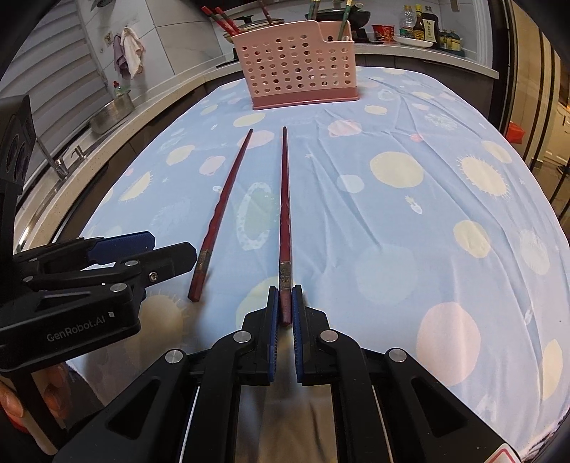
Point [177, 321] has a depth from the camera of 130 millimeters.
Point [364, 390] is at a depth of 51 millimeters.
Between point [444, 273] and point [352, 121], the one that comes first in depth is point [444, 273].
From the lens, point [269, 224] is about 165 millimeters away.
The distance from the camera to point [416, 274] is 117 millimeters.
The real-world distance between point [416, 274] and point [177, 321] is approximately 159 millimeters.
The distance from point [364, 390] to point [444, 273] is 101 millimeters.
